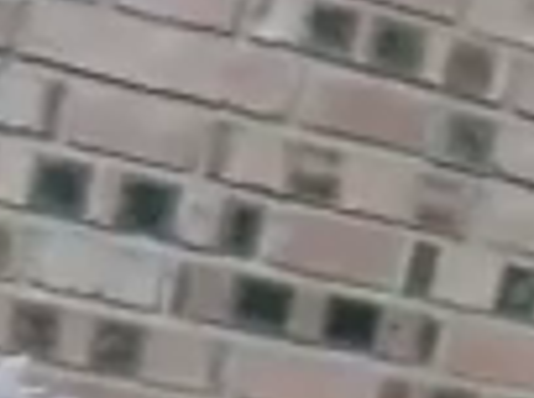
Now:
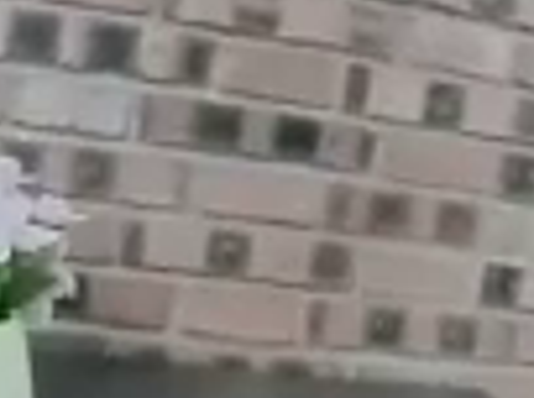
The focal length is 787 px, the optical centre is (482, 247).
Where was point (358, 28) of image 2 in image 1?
[428, 202]
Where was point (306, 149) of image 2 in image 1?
[361, 335]
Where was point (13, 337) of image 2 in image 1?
out of view
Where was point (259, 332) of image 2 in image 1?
out of view
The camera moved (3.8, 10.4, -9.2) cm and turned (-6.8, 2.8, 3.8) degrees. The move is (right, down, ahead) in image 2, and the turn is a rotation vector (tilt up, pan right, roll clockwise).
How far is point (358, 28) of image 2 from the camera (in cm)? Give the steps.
In image 1: (428, 202)
Lens distortion: too large to triangulate
Estimated depth ~ 77.2 cm
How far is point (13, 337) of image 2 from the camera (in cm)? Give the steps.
In image 1: out of view, so can't triangulate
Estimated depth ~ 52.3 cm
